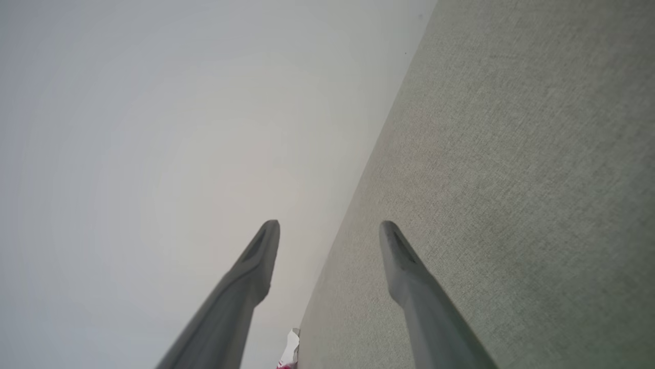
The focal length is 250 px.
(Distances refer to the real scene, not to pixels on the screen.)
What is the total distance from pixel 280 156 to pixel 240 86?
0.166 metres

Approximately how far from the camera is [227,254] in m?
0.747

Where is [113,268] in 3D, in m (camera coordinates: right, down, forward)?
(-0.632, 0.191, 0.721)

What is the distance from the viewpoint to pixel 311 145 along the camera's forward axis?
59.2 centimetres

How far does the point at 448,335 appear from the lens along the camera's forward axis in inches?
2.42

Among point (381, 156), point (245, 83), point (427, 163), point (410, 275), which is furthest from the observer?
point (245, 83)

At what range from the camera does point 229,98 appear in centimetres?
52.4

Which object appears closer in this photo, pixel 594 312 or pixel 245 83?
pixel 594 312

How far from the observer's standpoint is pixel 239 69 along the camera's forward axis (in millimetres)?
498

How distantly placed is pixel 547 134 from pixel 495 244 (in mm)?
66

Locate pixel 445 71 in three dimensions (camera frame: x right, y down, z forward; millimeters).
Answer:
(112, -127, 241)

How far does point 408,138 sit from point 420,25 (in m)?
0.346

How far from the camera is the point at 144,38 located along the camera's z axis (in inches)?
17.91

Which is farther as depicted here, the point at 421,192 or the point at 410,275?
the point at 421,192

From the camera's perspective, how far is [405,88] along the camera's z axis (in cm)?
34.1

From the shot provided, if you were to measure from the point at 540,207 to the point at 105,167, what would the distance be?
2.569 ft

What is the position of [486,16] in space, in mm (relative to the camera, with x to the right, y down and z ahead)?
(129, -153, 201)

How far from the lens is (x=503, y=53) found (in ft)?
0.573

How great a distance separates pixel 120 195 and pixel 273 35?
1.748 feet

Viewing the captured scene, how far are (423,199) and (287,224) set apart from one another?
522 millimetres

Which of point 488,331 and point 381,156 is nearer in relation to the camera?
point 488,331

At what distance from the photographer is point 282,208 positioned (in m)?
0.677

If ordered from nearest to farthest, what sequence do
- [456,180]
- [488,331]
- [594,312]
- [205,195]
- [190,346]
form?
[190,346] → [594,312] → [488,331] → [456,180] → [205,195]
